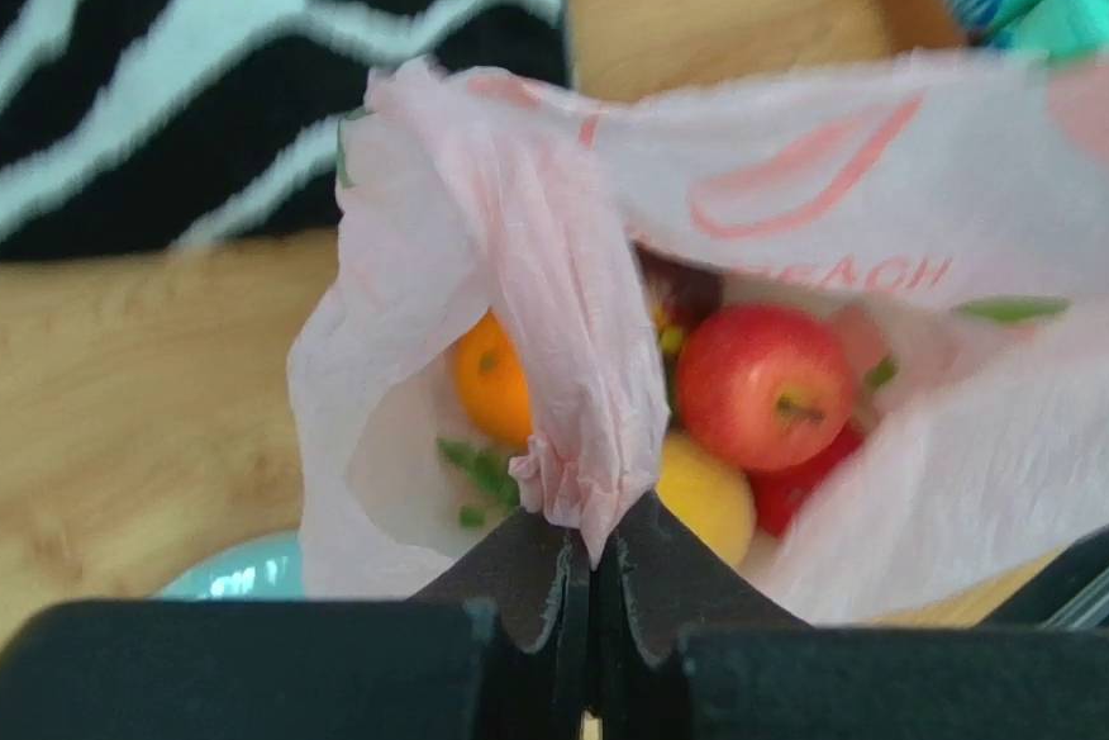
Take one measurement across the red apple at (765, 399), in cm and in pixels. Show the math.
Real size ≈ 7.2 cm
Edges: (765, 304), (765, 470)
Size in pixels = 470 - 304 = 166 px
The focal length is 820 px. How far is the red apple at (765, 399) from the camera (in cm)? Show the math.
Distance = focal length · real size / size in pixels = 820 · 7.2 / 166 = 35.6 cm
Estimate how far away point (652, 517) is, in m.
0.102
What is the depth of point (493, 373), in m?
0.360
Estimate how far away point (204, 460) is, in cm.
38.1
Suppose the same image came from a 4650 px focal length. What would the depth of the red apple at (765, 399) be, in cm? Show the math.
Distance = focal length · real size / size in pixels = 4650 · 7.2 / 166 = 201.7 cm
